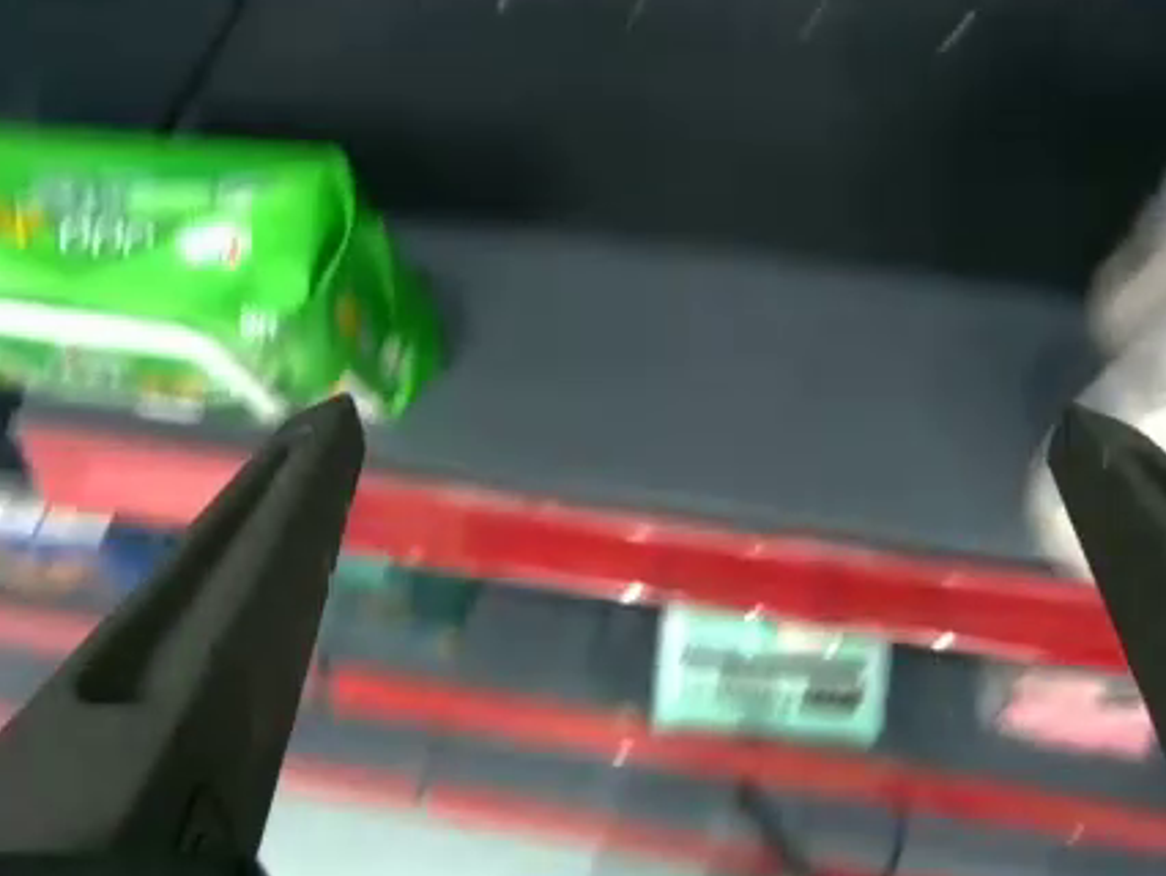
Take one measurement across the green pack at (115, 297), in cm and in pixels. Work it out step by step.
Actual span ≈ 10.2 cm
Edge pixels: (108, 404), (128, 131)
Span in pixels = √((128 - 108)² + (404 - 131)²) = 274 px
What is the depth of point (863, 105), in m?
0.446
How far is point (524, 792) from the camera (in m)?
0.985
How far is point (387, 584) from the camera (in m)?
0.595
